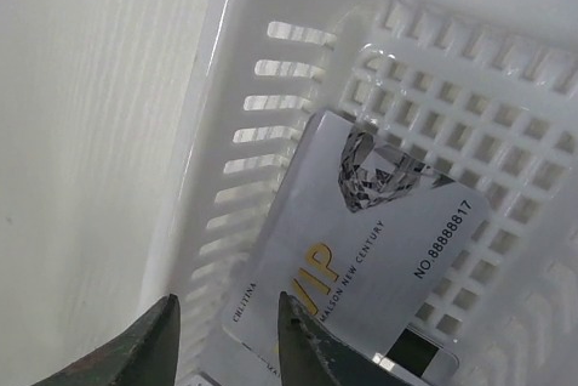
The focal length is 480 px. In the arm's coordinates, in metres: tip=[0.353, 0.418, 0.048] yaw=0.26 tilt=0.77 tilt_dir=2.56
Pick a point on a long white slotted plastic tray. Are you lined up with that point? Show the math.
Long white slotted plastic tray: at (484, 60)
Going straight down, the gripper lands at: (246, 293)
Error right in the picture ≈ 0.061 m
Error up in the picture ≈ 0.072 m
Picture right, in the arm's axes = (cos(yaw), sin(yaw)) = (cos(0.26), sin(0.26)) = (0.966, 0.257)
Picture up, in the arm's axes = (-sin(yaw), cos(yaw)) = (-0.257, 0.966)
Move = error right * picture right + error up * picture up = 0.061 * (0.966, 0.257) + 0.072 * (-0.257, 0.966) = (0.040, 0.085) m
Goal = tip + move = (0.353, 0.418) + (0.040, 0.085) = (0.393, 0.503) m
Distance to move = sqrt(0.040^2 + 0.085^2) = 0.094 m
Lined up (within 0.02 m)? 0.094 >= 0.02, so no
